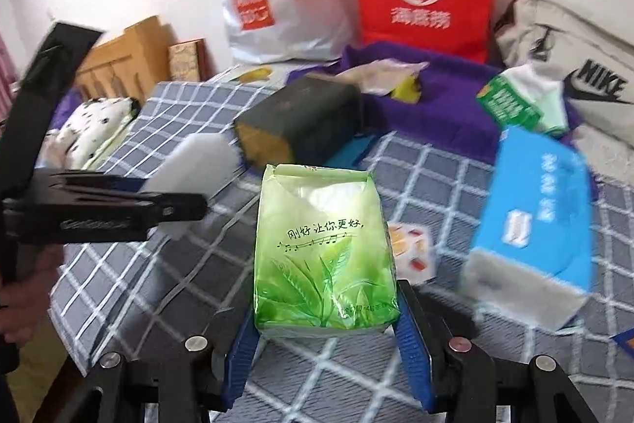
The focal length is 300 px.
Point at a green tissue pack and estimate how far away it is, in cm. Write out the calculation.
Position in the image: (323, 250)
Edge pixels: (254, 250), (392, 250)
Size in the image = 392 - 254 = 138 px
Actual size ≈ 5.4 cm
Depth = focal length × actual size / size in the image = 300 × 5.4 / 138 = 11.7 cm
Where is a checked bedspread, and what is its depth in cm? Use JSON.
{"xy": [529, 331], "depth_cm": 16.1}
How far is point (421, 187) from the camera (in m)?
0.266
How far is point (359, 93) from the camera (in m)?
0.302
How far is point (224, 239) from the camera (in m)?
0.248
